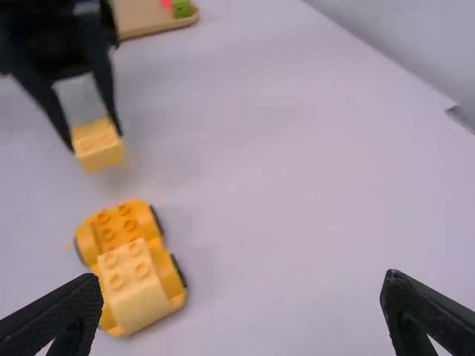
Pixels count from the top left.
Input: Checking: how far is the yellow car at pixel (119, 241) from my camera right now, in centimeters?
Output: 21.2 cm
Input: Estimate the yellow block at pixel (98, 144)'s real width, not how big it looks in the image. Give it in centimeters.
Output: 3.3 cm
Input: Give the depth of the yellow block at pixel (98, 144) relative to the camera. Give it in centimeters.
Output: 20.8 cm
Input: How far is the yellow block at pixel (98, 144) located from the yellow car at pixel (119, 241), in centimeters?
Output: 7.1 cm
